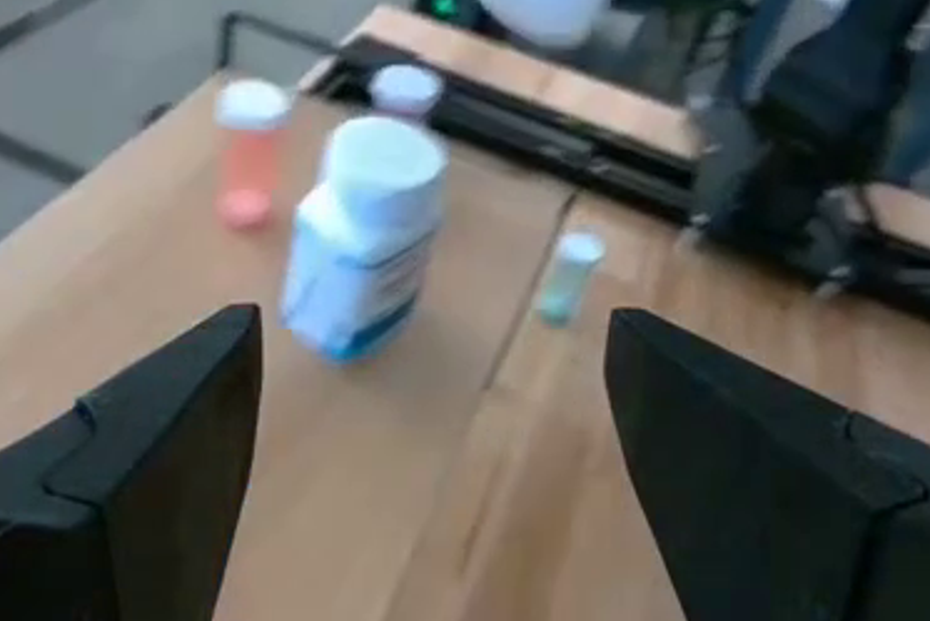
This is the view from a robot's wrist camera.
[request] Pushing the slim vial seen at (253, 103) from its right side in the image, would it travel toward the middle or the edge of the photo?
[reply] the edge
[request] Would the slim vial be cut away before the middle if you cropped the photo bit by bit from its right side?
[reply] no
[request] If a printer prints this photo starting from its top edge, which of the slim vial or the white bottle seen at (367, 213) gets printed first?
[reply] the slim vial
